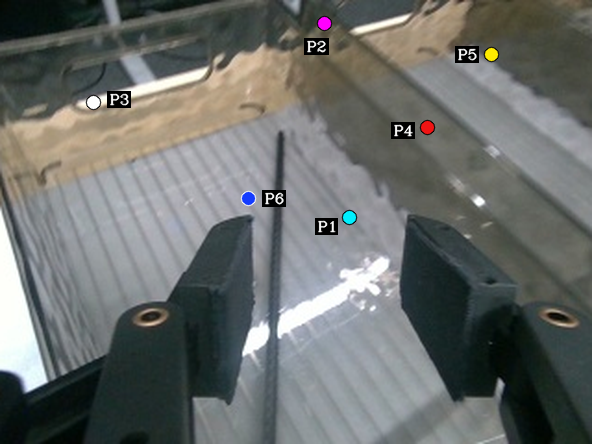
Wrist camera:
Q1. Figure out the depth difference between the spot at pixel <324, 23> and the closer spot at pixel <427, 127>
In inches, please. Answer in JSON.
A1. {"value_in": 1.4}

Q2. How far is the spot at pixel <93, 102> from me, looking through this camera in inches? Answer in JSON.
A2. {"value_in": 8.9}

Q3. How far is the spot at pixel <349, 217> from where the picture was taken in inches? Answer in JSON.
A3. {"value_in": 9.3}

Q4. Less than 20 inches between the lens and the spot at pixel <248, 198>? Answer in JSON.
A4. {"value": true}

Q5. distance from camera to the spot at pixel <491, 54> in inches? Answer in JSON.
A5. {"value_in": 12.8}

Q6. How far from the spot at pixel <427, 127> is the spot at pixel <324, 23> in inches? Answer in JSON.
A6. {"value_in": 3.6}

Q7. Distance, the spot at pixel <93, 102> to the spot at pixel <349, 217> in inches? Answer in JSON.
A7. {"value_in": 6.3}

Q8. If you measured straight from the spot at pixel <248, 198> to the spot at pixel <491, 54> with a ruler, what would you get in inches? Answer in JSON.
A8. {"value_in": 9.4}

